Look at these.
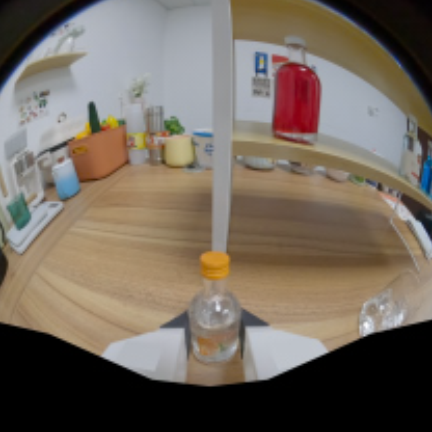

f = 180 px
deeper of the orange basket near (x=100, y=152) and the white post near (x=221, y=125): The orange basket
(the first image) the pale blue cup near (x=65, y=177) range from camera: 354 mm
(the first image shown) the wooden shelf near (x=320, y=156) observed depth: 105 mm
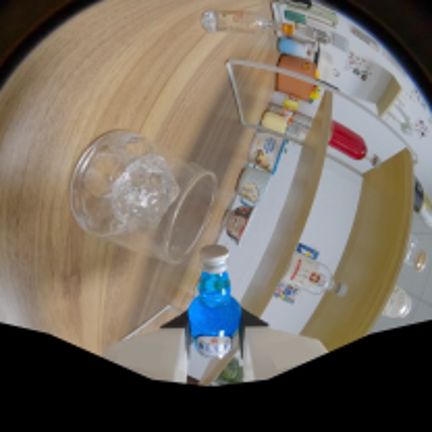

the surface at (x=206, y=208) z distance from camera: 138 mm
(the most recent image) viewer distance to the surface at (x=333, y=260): 1756 mm
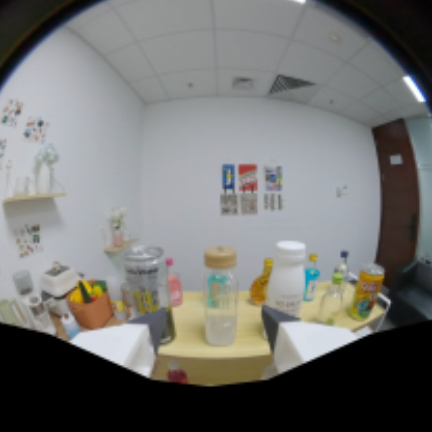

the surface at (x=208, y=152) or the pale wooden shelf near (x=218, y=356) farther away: The surface at (x=208, y=152)
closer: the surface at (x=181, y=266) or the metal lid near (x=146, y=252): The metal lid near (x=146, y=252)
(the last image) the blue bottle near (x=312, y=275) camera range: 305 mm
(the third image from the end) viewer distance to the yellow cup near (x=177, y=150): 506 mm
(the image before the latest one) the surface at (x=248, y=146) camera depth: 534 mm
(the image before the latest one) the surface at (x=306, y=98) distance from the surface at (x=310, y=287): 731 mm
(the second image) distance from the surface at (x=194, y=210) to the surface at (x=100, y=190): 74 mm
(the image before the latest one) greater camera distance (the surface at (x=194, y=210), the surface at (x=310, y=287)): The surface at (x=310, y=287)
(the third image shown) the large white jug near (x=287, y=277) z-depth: 200 mm
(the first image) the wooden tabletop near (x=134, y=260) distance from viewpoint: 225 mm
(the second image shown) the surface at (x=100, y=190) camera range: 82 mm
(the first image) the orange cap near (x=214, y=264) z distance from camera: 97 mm
